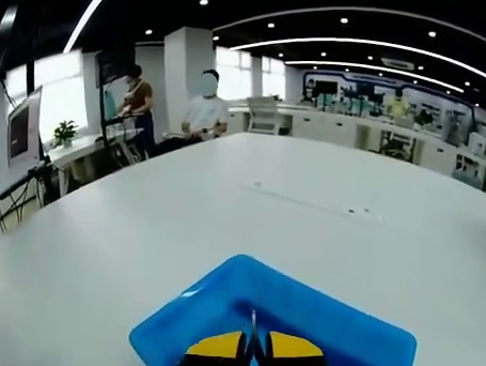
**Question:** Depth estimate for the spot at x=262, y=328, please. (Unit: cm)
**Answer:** 17 centimeters

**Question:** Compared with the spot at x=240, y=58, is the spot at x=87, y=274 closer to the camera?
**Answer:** yes

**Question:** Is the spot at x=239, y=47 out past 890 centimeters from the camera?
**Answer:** no

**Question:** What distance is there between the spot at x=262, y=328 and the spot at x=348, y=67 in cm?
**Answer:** 635 centimeters

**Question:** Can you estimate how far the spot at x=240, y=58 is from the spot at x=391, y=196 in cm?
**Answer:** 558 centimeters

